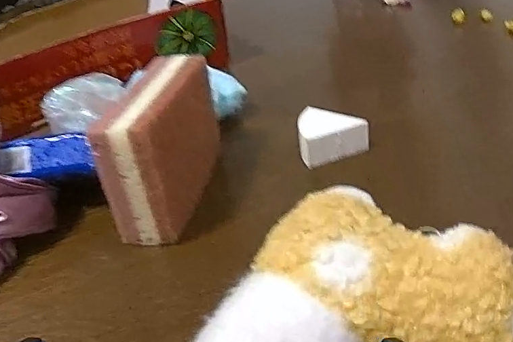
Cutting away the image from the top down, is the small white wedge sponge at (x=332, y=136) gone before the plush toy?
yes
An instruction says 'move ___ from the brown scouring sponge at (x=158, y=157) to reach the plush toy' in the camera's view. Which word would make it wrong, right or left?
left
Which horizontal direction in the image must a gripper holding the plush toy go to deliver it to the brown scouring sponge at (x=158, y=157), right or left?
left
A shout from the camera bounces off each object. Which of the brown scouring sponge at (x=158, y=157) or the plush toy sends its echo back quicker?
the plush toy
